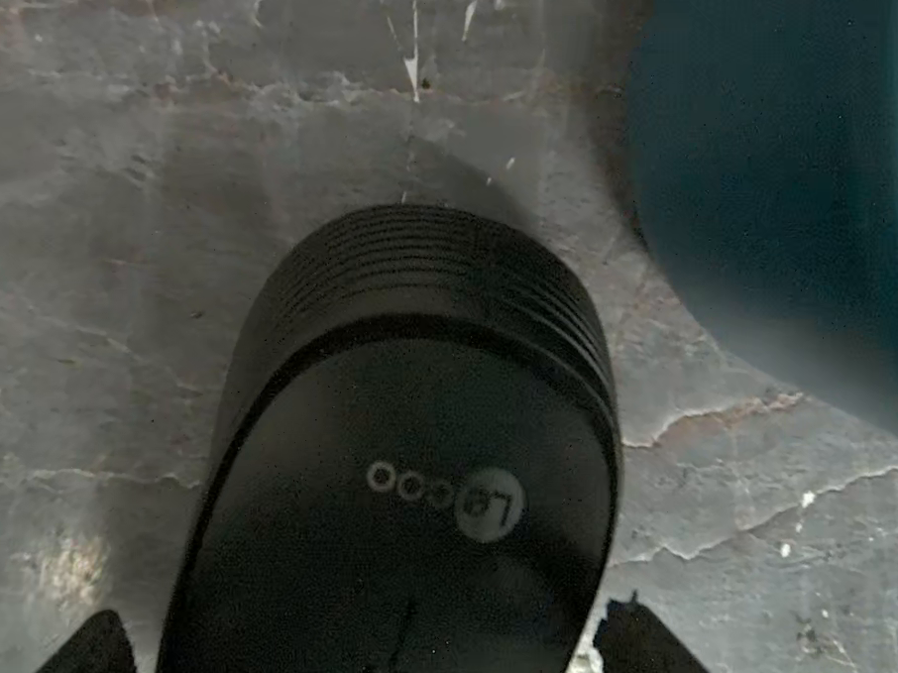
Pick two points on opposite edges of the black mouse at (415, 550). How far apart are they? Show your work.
Real size ≈ 5.4 cm
Edges: (204, 496), (596, 596)
Apparent size = √((596 - 204)² + (596 - 496)²) = 405 px
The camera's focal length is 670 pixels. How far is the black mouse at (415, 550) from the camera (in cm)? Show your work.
Distance from the camera = focal length × real size / apparent size = 670 × 5.4 / 405 = 8.9 cm
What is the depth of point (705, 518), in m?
0.12
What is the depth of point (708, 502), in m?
0.12
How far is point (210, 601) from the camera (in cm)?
8.7
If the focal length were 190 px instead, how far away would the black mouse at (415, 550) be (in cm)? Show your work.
Distance from the camera = focal length × real size / apparent size = 190 × 5.4 / 405 = 2.5 cm
